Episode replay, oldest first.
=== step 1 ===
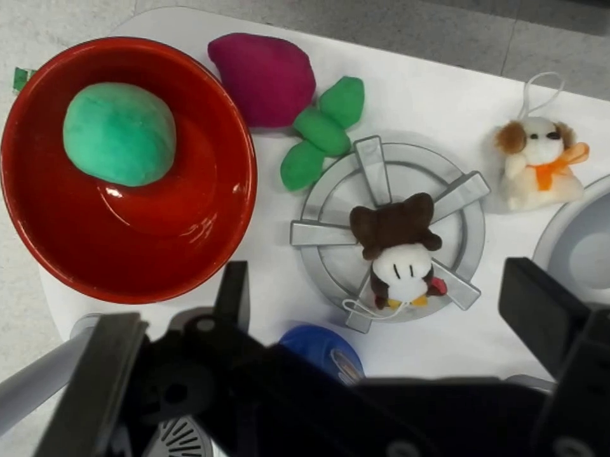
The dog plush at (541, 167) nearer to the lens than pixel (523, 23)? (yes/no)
Yes
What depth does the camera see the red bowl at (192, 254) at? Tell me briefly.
About 35.0 cm.
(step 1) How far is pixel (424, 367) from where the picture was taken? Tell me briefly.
Estimated at 37.8 cm.
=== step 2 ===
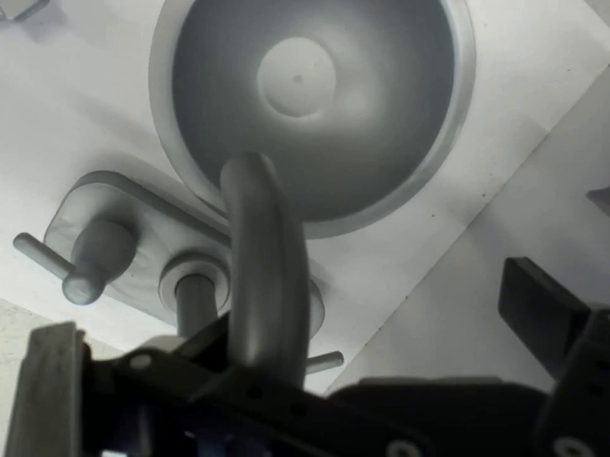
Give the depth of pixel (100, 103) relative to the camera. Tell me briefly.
The camera is 23.9 cm from pixel (100, 103).
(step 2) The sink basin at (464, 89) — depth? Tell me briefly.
About 25.4 cm from the camera.
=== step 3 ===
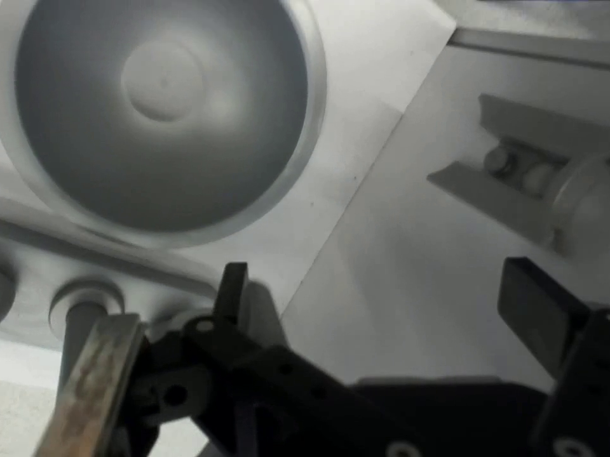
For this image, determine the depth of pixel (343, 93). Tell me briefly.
27.7 cm or so.
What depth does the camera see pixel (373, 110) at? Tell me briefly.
28.6 cm or so.
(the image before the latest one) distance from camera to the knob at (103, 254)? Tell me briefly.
Depth: 22.1 cm.
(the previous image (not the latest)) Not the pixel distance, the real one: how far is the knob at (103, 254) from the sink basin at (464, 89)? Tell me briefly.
They're about 20.5 cm apart.
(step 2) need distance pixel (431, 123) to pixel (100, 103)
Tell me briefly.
The distance is about 17.7 cm.
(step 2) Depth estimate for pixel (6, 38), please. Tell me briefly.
The depth is 22.2 cm.
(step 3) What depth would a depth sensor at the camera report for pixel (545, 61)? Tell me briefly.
Looks like 20.7 cm.
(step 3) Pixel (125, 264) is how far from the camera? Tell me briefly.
Somewhere near 27.0 cm.
